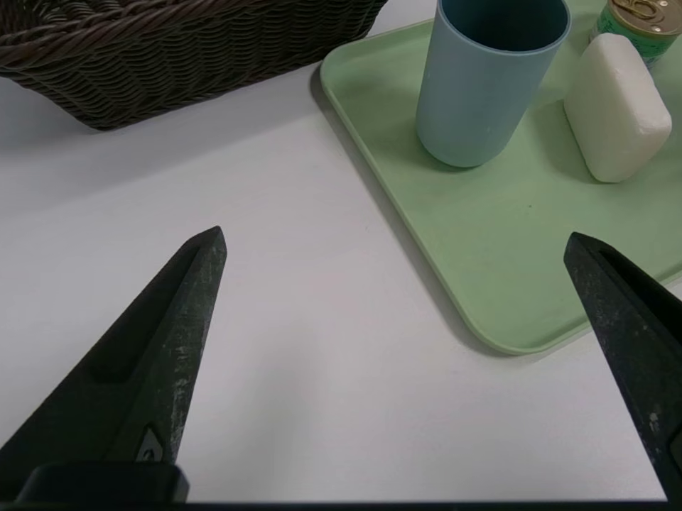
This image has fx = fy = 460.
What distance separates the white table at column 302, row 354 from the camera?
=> 10.3 inches
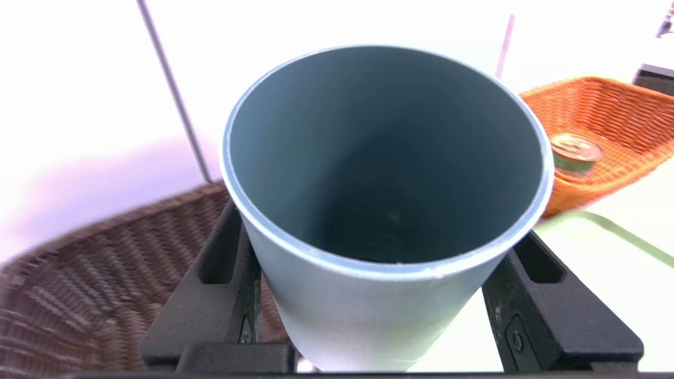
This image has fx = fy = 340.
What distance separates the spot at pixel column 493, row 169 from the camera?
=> 3.6 inches
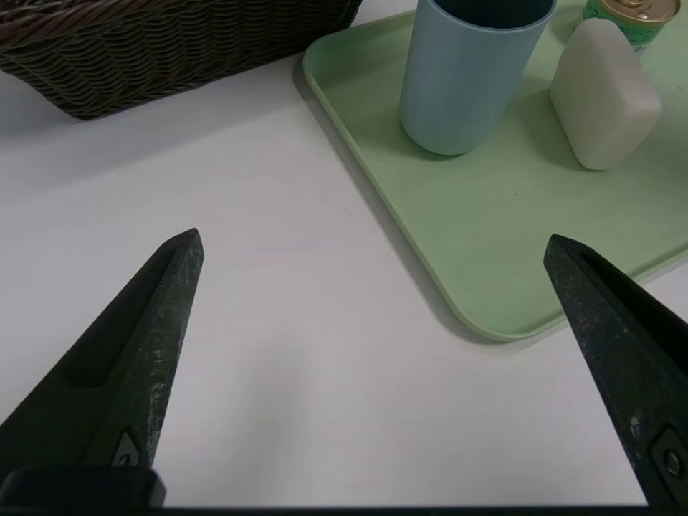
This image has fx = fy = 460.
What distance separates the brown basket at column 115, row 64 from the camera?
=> 11.1 inches
